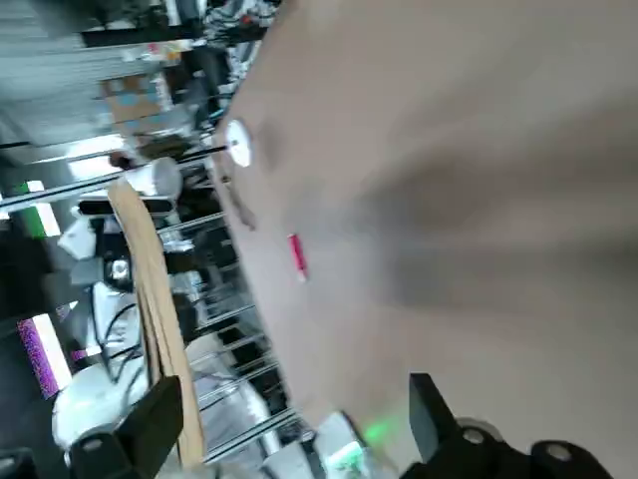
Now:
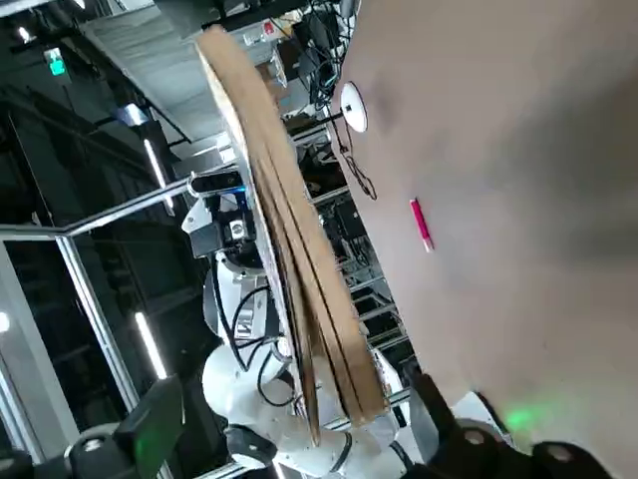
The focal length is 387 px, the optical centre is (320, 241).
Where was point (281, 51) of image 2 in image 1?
[167, 75]
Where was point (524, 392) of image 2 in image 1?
[381, 406]
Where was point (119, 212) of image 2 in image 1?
out of view
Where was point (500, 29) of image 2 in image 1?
[373, 108]
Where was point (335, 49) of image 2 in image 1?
[225, 86]
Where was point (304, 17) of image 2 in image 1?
[194, 48]
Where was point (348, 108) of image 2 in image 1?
[234, 142]
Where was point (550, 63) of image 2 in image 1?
[407, 142]
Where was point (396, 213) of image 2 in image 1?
[274, 244]
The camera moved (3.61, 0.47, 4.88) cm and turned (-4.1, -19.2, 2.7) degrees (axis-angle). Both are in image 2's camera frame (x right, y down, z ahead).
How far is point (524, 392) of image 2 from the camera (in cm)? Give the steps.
In image 1: (381, 406)
Lens distortion: small
Corrected for the turn = (381, 406) rotated by (4.1, 19.2, -2.7) degrees = (531, 385)
Shift in x = 531 - 524 = 7 px, too small to triangulate
Depth ≈ 72.2 cm
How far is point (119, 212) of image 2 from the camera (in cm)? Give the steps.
In image 1: out of view, so can't triangulate
Depth ≈ 158.9 cm
